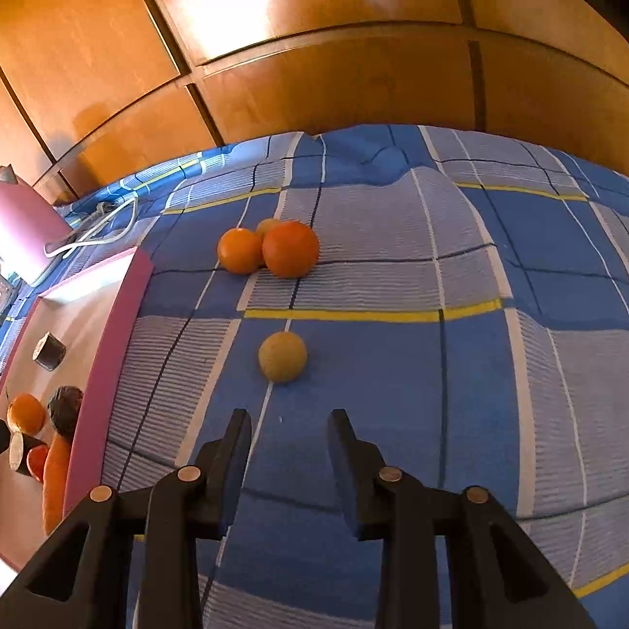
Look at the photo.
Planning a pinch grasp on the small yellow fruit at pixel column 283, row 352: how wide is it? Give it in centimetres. I'd put it at 2.5 centimetres.
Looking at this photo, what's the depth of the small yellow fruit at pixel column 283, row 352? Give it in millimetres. Roughly 153 millimetres from the viewpoint.
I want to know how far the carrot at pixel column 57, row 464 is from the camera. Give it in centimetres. Estimated at 13.7 centimetres.
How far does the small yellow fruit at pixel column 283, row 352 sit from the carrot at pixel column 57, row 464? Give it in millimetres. It comes to 167 millimetres.
